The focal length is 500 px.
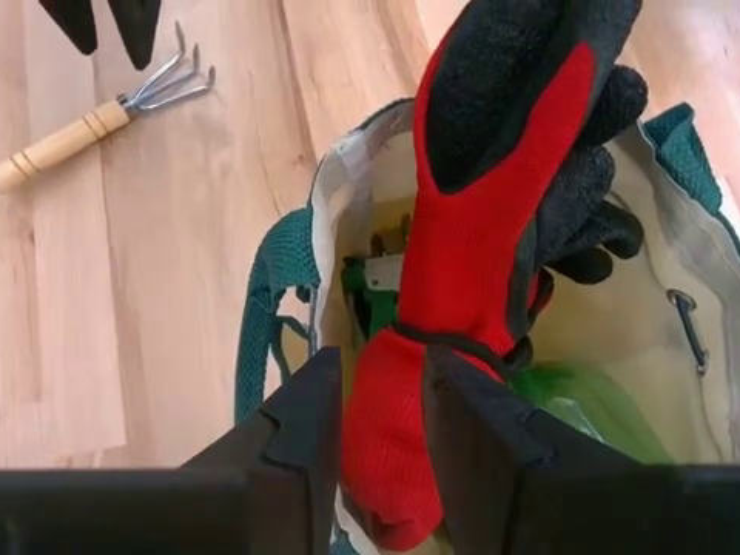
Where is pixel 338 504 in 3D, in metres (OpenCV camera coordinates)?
(-0.009, 0.066, 0.144)

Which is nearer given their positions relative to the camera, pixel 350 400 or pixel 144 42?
pixel 350 400

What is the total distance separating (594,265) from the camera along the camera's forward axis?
208mm

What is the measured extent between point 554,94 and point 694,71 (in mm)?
296

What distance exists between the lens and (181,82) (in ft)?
1.093

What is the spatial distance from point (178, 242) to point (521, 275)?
0.221 metres

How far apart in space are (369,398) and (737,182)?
302 millimetres

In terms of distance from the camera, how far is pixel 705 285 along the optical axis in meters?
0.168

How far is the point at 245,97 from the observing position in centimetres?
33.4

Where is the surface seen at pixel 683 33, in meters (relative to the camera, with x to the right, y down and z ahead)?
(0.219, -0.171, 0.362)

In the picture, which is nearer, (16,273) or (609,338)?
(609,338)

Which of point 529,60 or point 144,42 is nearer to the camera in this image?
point 529,60

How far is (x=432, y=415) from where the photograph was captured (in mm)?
96

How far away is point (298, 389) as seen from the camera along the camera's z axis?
8.0 cm

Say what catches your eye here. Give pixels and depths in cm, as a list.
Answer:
- black-and-red gloves (487, 232): 15.4 cm

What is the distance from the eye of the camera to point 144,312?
292 millimetres

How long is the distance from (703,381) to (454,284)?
3.72 inches

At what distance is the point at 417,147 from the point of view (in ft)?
0.526
